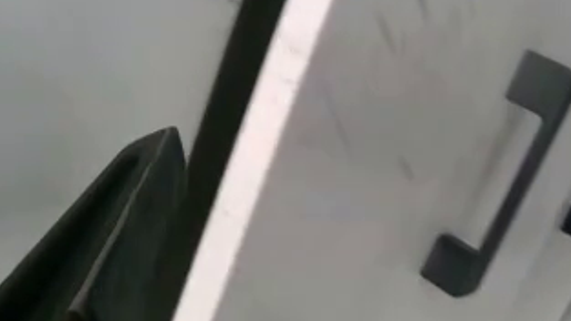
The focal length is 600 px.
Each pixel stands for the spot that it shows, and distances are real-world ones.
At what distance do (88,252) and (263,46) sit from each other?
108 mm

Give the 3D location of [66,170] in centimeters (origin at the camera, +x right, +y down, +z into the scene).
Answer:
(-5.7, 0.3, 16.8)

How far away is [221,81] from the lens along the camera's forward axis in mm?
184

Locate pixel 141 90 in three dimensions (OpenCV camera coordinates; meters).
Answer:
(-0.038, -0.019, 0.170)

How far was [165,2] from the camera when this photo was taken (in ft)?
0.537

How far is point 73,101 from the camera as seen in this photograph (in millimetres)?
161

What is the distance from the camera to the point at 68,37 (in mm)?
154

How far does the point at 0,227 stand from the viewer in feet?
0.538

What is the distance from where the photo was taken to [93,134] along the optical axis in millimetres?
168

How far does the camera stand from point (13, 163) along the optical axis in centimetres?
15.9

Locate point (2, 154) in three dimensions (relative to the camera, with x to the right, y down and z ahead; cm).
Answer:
(-6.8, -0.1, 15.7)

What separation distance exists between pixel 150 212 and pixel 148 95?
67 millimetres

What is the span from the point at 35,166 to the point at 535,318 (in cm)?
43.2

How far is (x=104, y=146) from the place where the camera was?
0.171 meters

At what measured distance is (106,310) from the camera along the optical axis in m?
0.092
